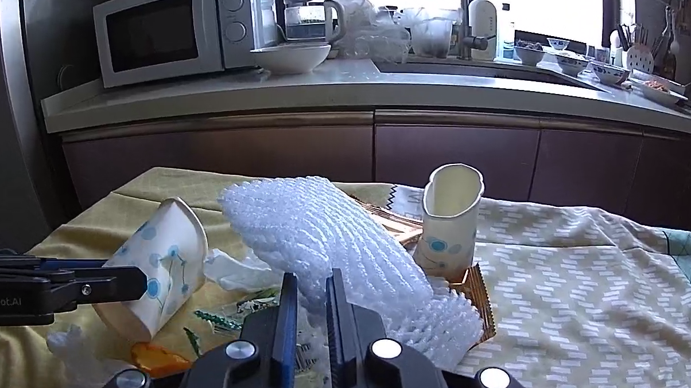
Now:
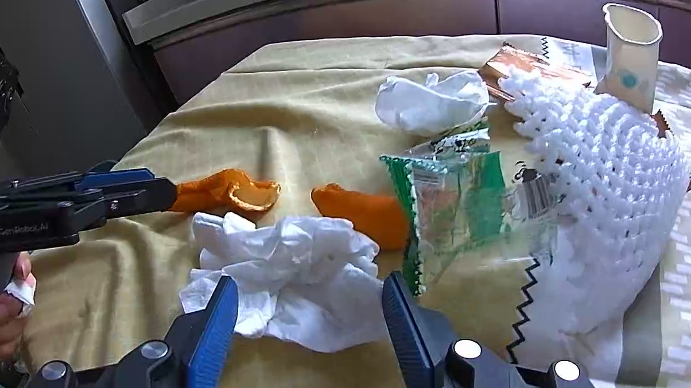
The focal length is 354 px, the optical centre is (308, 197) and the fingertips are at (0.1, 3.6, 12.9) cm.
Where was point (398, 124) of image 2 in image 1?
[220, 285]
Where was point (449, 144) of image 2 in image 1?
[248, 307]
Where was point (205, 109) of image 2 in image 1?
[89, 229]
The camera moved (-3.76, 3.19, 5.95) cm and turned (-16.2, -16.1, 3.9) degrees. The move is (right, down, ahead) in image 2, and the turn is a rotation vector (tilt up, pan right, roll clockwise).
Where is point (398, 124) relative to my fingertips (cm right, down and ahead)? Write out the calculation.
Match in image 1: (220, 285)
Lens distortion: too large to triangulate
Estimated depth ~ 17.6 cm
Right of the camera ~ 4.6 cm
Down from the camera ~ -3.8 cm
From the fingertips = (right, down, depth) - fingertips = (4.6, -3.8, 17.6) - (0.1, 3.6, 12.9) = (4.5, -7.4, 4.7) cm
Between the fingers? no
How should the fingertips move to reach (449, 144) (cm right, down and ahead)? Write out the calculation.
Match in image 1: (248, 307)
Lens distortion: too large to triangulate
Estimated depth ~ 14.6 cm
Right of the camera ~ 6.2 cm
Down from the camera ~ -2.3 cm
From the fingertips = (right, down, depth) - fingertips = (6.2, -2.3, 14.6) - (0.1, 3.6, 12.9) = (6.1, -5.9, 1.7) cm
Between the fingers? no
